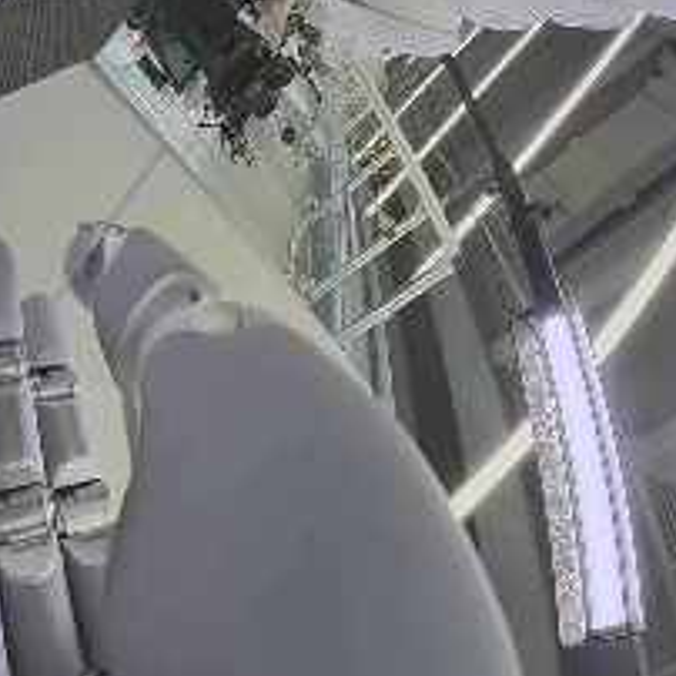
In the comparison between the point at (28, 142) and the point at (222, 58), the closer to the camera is the point at (28, 142).
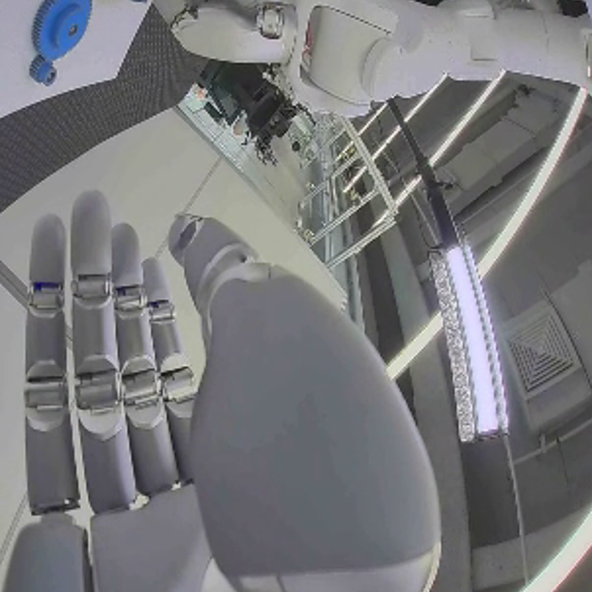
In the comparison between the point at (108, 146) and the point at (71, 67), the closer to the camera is the point at (71, 67).
